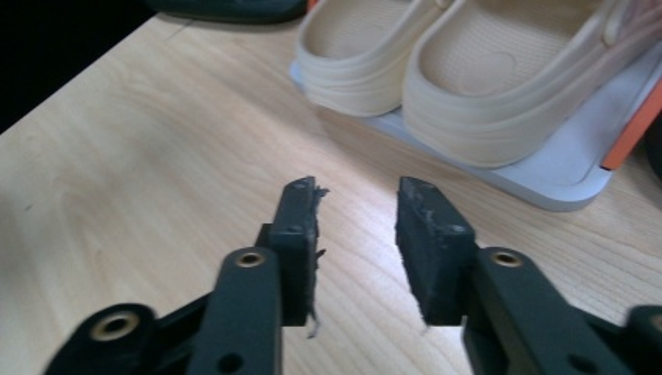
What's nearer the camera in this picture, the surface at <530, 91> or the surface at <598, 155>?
the surface at <530, 91>
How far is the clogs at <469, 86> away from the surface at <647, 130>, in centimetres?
9.4 cm
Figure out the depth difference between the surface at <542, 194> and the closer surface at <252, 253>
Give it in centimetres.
11.2 cm
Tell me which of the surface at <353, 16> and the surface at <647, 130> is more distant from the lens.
the surface at <353, 16>
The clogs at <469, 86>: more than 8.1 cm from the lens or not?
yes
